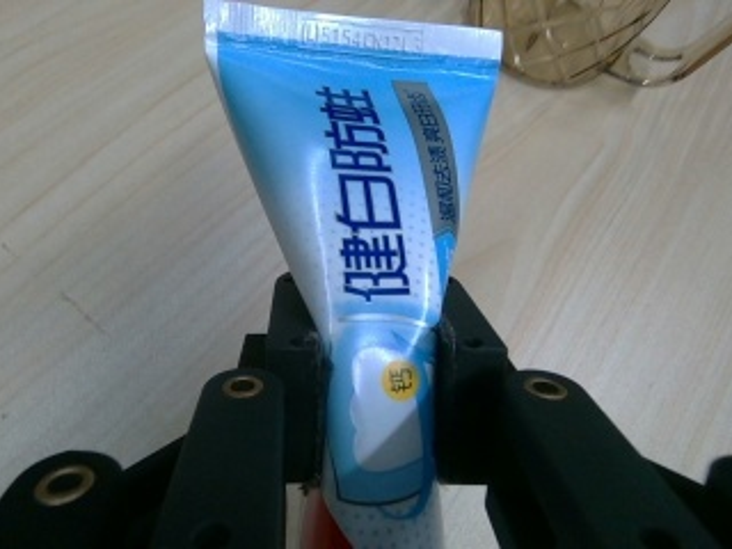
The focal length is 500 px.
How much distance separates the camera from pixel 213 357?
148 mm

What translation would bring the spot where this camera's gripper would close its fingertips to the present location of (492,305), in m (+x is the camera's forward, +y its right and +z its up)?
(0.063, 0.045, -0.003)

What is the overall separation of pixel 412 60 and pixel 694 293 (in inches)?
6.49

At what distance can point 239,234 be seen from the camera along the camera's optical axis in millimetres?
166

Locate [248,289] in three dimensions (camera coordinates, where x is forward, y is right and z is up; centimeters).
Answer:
(15.9, -3.9, -0.5)

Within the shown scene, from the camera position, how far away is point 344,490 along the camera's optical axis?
0.076m

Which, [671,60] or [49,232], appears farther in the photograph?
[671,60]

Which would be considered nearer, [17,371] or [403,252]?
[403,252]

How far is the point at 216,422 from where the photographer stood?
0.205 ft

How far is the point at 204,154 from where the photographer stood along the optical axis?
0.176m

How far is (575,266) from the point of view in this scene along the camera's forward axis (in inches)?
7.54

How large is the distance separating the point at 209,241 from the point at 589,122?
0.557 ft

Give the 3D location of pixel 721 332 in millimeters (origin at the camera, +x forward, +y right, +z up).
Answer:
(194, 130, -22)

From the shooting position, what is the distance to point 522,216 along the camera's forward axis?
0.195 meters

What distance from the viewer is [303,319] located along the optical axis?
83 mm

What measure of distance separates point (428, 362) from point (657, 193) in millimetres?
181

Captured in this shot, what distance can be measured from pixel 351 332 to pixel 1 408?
11.5 cm

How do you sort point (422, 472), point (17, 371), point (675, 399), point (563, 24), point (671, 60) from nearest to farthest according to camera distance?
point (422, 472), point (17, 371), point (675, 399), point (563, 24), point (671, 60)

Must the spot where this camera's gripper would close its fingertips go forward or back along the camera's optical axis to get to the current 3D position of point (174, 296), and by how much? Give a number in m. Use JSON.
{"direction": "forward", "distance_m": 0.039}

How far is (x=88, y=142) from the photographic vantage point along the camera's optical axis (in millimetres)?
167

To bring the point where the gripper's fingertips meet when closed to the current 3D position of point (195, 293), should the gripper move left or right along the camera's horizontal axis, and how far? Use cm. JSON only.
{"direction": "left", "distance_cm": 5.4}

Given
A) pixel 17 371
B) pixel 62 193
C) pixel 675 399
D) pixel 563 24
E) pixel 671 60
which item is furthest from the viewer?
pixel 671 60

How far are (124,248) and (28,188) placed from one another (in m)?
0.040

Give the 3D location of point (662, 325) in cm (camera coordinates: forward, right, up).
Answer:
(19.0, 10.7, -1.9)

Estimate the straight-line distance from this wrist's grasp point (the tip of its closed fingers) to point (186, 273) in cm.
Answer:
7.2

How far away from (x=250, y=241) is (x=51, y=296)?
64mm
